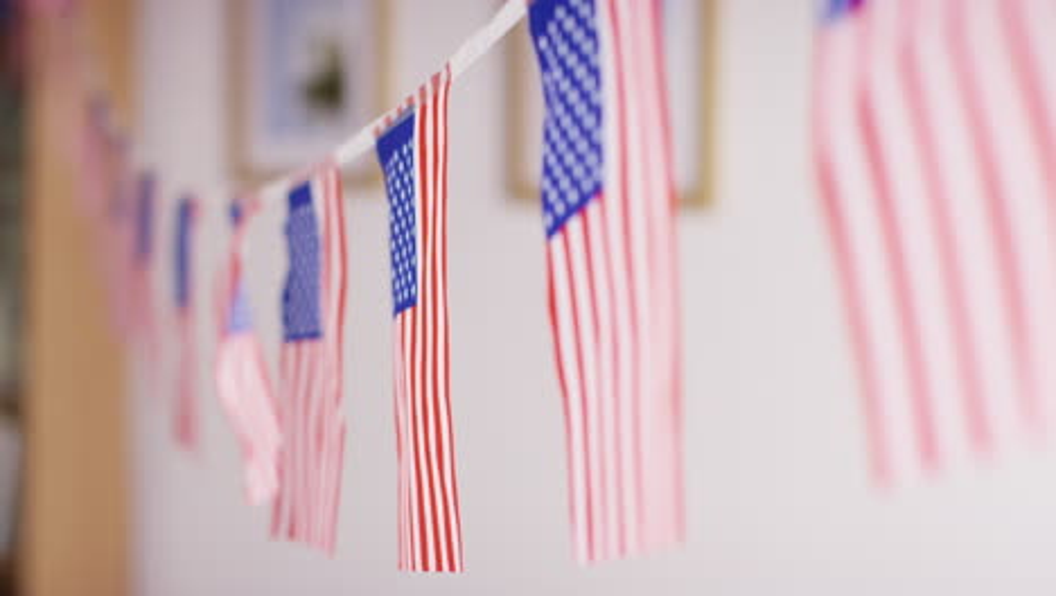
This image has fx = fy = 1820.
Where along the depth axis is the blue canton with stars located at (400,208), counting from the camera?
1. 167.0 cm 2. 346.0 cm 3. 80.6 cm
3
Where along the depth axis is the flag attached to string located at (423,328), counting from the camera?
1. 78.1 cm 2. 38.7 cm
1
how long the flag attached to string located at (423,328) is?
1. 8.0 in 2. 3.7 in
1
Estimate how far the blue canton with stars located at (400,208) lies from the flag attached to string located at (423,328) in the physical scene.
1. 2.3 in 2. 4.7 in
1
